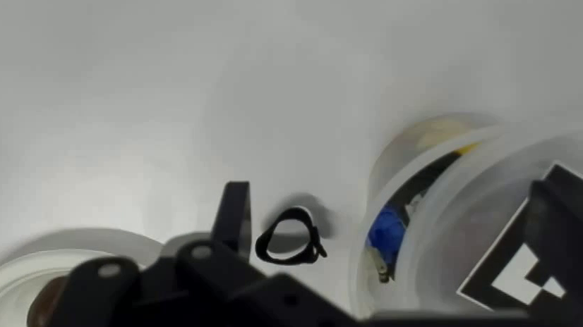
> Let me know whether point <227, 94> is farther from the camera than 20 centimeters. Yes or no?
Yes.
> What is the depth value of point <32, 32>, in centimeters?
23.9 centimeters.
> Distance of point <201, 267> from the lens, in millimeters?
111 millimeters.
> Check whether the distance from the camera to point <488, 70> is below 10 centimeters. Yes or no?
No.
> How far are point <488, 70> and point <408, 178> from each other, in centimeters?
6.4 centimeters.
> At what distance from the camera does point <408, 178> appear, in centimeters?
25.8 centimeters.
